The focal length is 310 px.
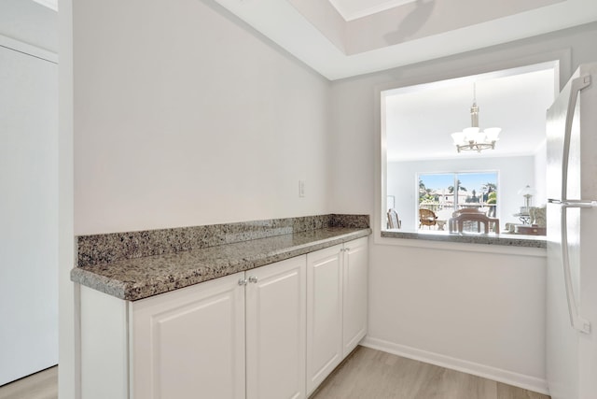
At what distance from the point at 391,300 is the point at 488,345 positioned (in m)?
0.67

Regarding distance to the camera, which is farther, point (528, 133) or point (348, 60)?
point (528, 133)

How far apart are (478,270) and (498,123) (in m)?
3.44

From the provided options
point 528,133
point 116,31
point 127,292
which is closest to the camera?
point 127,292

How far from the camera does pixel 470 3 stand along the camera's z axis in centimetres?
177

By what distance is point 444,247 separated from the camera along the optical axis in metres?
2.22

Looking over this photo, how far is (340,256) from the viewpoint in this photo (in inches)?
80.7

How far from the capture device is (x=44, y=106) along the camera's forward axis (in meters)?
2.03

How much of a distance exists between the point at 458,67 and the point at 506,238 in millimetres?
1192

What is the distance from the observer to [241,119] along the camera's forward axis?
1.80 m

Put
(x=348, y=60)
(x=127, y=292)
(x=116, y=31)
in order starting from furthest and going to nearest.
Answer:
(x=348, y=60) > (x=116, y=31) > (x=127, y=292)

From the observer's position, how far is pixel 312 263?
174 cm

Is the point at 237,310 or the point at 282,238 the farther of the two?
the point at 282,238

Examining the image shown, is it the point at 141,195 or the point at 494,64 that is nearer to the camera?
the point at 141,195

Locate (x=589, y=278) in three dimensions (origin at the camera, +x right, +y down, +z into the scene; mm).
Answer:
(1090, 298, 1174)

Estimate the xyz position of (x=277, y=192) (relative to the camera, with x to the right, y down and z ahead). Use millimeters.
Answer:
(-141, -44, 2105)

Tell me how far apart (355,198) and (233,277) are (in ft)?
5.15

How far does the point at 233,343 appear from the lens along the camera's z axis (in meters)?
1.22

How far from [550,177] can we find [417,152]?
6159 mm

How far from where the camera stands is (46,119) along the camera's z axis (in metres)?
2.04

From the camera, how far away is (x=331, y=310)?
1.94 m

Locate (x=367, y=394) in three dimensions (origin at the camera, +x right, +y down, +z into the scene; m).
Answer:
(0.41, 1.16, 1.87)

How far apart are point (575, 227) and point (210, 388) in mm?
1524
